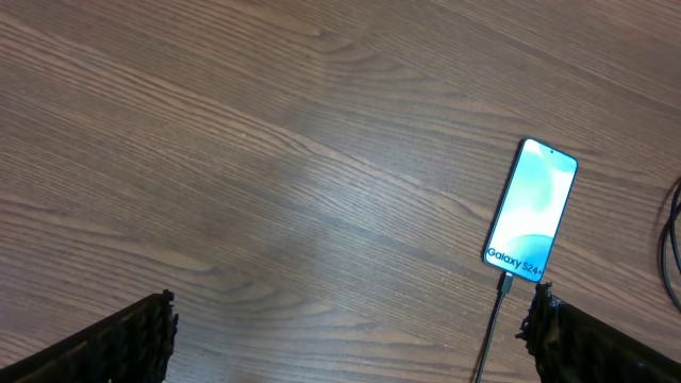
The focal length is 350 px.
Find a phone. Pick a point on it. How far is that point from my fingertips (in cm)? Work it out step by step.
Where the fingertips would meet: at (338, 314), depth ≈ 9.5 cm
Phone: at (530, 211), depth ≈ 39.9 cm
Forward = object depth − fingertip depth = 39.9 − 9.5 = 30.4 cm
Right of the fingertips ≈ 22.0 cm
Down from the fingertips ≈ -1.2 cm
Distance = √(forward² + right² + down²) = √(30.4² + 22.0² + (-1.2)²) = 37.5 cm
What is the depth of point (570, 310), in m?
0.080
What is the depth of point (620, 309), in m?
0.415
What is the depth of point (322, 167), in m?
0.377
